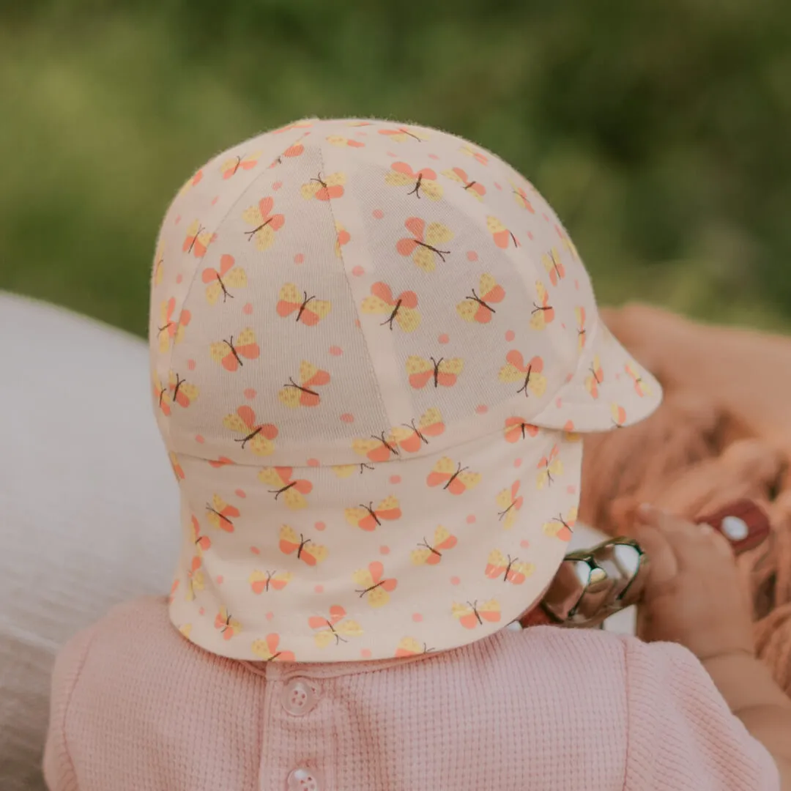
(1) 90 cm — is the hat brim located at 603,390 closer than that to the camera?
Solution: yes
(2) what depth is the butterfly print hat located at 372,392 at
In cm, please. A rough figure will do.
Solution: 47 cm
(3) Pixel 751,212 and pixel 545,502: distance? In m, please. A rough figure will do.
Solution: 0.27 m
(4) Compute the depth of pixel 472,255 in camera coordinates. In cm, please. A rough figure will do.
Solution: 47 cm
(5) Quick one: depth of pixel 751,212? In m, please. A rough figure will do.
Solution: 0.70 m
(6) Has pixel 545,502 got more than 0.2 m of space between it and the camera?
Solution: yes
